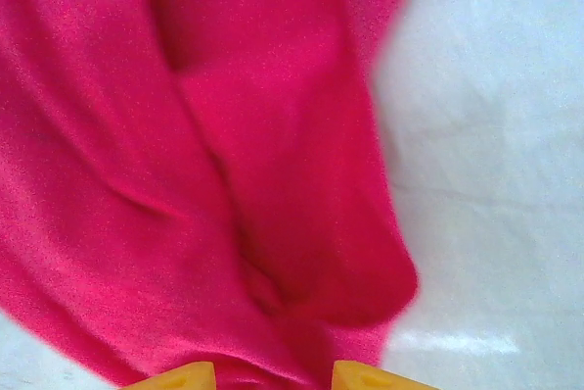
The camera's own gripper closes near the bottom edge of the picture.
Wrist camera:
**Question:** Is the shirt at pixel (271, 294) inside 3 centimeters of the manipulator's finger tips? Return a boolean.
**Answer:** false

